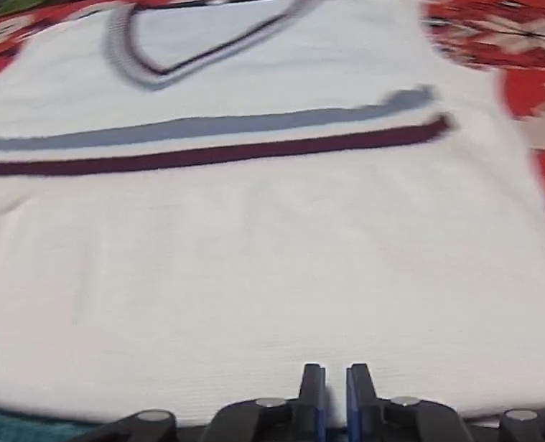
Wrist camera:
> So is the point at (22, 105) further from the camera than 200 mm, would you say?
yes
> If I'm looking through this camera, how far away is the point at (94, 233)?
approximately 245 mm
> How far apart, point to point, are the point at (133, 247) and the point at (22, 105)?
approximately 212 mm
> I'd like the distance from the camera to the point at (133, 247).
approximately 235 mm
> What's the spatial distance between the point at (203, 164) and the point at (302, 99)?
approximately 77 mm
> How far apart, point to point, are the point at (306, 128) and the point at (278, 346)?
approximately 135 mm
